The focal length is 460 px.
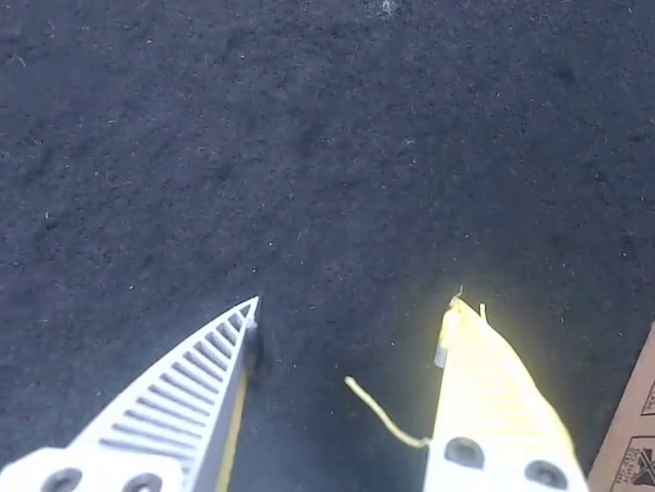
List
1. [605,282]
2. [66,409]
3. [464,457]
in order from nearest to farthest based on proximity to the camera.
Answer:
[464,457], [66,409], [605,282]

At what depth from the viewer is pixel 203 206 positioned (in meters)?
0.201

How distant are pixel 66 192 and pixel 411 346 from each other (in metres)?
0.159

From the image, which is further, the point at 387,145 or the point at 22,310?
the point at 387,145

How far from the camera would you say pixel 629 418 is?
17.6 centimetres

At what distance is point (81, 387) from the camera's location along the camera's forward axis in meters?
0.170

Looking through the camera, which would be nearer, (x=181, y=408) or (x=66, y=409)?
(x=181, y=408)

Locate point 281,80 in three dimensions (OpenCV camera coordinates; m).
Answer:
(-0.017, -0.081, 0.234)

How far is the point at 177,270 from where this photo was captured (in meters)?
0.189

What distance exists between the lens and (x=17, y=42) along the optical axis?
0.225 m

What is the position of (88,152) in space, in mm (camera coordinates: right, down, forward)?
(-101, -39, 206)

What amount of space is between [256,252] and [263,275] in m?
0.010

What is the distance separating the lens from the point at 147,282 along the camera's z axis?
0.610 ft

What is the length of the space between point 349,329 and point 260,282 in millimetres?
41

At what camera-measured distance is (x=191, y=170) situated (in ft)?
0.680

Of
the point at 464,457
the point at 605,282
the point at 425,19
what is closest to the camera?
the point at 464,457

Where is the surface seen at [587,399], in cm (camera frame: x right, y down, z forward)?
(10.9, 6.4, 18.7)

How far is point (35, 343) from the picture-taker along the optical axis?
0.173 m

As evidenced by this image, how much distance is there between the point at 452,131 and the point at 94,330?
18.7 cm

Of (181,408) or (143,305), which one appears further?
(143,305)

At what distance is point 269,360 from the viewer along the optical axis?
0.592 ft

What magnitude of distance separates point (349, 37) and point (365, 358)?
17.1cm

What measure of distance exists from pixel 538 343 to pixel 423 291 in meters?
0.052
